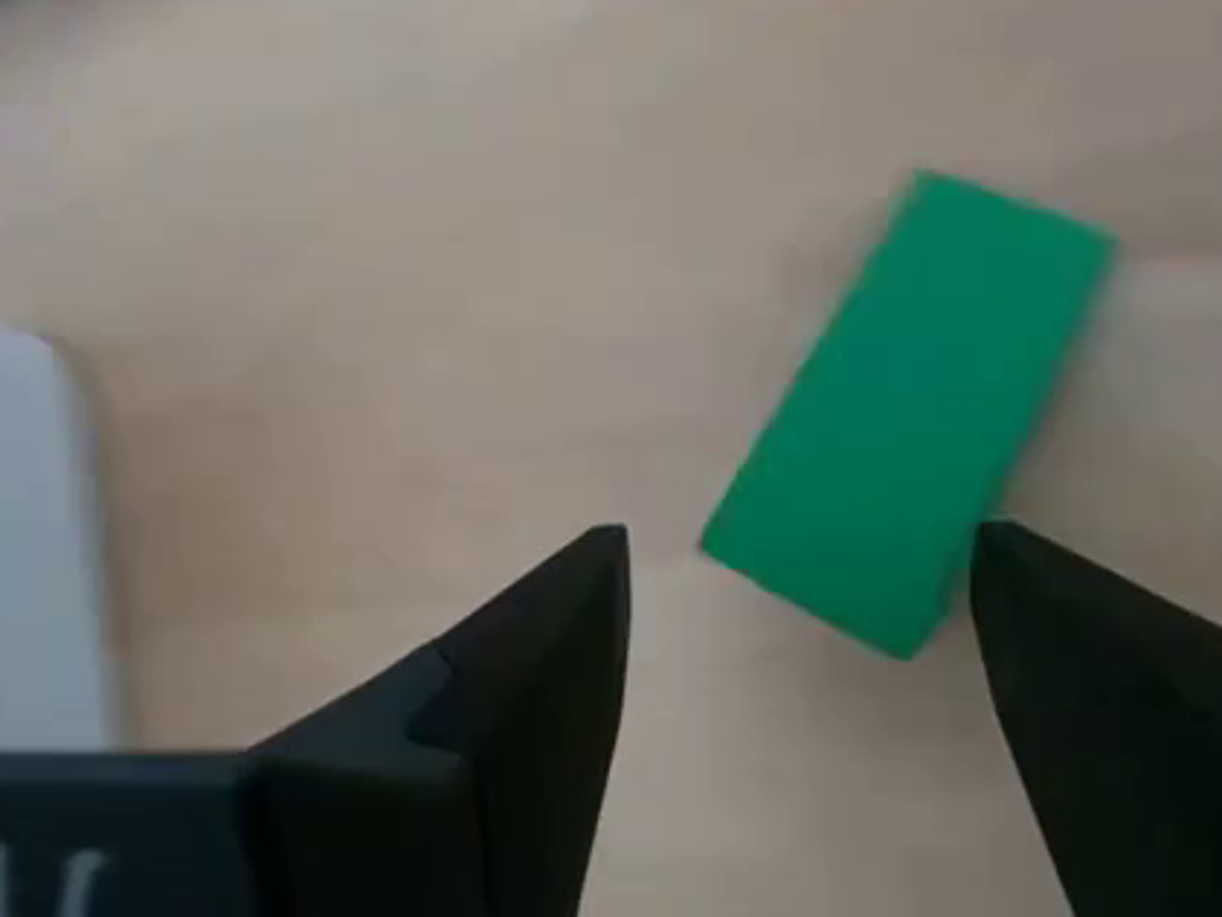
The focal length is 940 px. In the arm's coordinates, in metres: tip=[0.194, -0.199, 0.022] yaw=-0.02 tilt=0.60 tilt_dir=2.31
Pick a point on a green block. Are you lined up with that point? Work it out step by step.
Green block: at (860, 497)
Where the gripper would land if it went straight down: (824, 551)
Offset right in the picture ≈ 0.004 m
Offset up in the picture ≈ 0.007 m
Picture right, in the arm's axes = (cos(yaw), sin(yaw)) = (cos(-0.02), sin(-0.02)) = (1.000, -0.020)
Picture up, in the arm's axes = (-sin(yaw), cos(yaw)) = (0.020, 1.000)
Move = offset right × picture right + offset up × picture up = 0.004 × (1.000, -0.020) + 0.007 × (0.020, 1.000) = (0.004, 0.007) m
Target = tip + move = (0.194, -0.199) + (0.004, 0.007) = (0.198, -0.192) m
Distance to move = √(0.004² + 0.007²) = 0.008 m
Lined up (within 0.02 m)? 0.008 < 0.02, so yes
